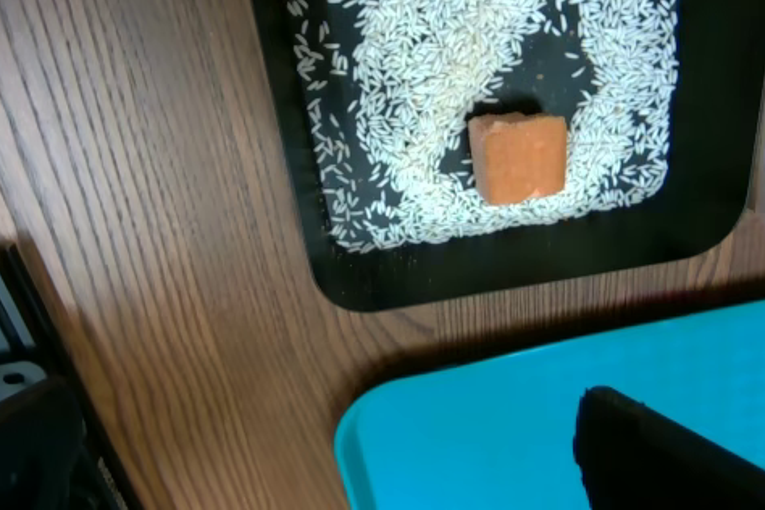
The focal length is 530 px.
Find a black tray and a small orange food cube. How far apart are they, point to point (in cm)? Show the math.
Black tray: at (662, 229), depth ≈ 26.1 cm
Small orange food cube: at (518, 144), depth ≈ 22.2 cm
Difference across the image ≈ 9.5 cm
Depth difference = 26.1 − 22.2 = 3.9 cm
Total distance = √(difference across the image² + depth difference²) = √(9.5² + 3.9²) = 10.3 cm
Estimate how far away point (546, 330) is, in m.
0.292
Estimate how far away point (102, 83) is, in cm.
23.0
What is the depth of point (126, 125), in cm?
23.8
